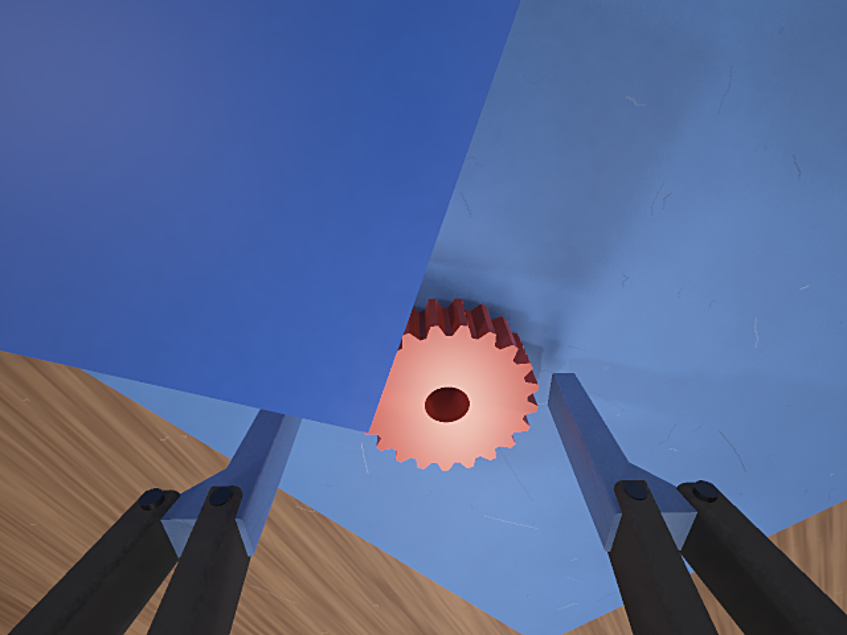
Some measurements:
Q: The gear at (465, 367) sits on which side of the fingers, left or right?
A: Going by the photo, right.
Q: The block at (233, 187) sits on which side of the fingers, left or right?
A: Going by the photo, left.
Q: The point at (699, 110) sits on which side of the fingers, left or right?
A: Going by the photo, right.
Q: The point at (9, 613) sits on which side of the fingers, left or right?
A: Going by the photo, left.
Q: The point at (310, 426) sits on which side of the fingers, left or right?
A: Going by the photo, left.
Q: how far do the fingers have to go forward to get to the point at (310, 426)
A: About 0.9 cm.
